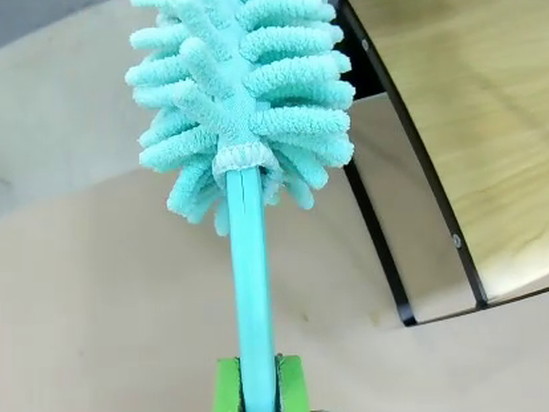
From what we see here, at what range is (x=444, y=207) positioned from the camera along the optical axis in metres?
0.248

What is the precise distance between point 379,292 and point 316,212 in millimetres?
86

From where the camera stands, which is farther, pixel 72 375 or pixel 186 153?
pixel 72 375

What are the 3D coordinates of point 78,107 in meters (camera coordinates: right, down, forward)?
(-0.632, -0.332, 1.466)

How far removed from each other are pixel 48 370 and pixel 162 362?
10.5cm

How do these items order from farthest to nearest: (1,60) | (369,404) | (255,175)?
(1,60)
(369,404)
(255,175)

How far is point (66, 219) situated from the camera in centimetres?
41.0

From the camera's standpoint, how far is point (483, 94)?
0.264 m

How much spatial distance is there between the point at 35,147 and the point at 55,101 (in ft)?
0.577

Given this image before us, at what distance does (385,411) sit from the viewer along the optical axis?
360mm

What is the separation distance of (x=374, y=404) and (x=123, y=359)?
8.30 inches

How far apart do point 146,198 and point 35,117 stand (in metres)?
1.295

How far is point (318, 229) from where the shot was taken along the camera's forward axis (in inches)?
15.99

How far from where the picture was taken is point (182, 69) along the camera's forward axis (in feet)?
0.436

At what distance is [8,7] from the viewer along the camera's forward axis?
1.578 meters

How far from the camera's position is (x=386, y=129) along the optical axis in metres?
0.437

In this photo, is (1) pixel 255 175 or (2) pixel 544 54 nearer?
(1) pixel 255 175

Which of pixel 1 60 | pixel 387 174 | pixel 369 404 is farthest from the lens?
pixel 1 60

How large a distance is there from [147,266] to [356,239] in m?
0.178

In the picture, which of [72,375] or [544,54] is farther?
[72,375]

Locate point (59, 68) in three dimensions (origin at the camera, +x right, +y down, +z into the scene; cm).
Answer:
(-73.9, -49.7, 152.1)

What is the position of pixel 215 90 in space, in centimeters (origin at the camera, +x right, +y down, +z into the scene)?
(-1.5, -3.1, 12.6)

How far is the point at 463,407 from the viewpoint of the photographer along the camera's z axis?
360mm
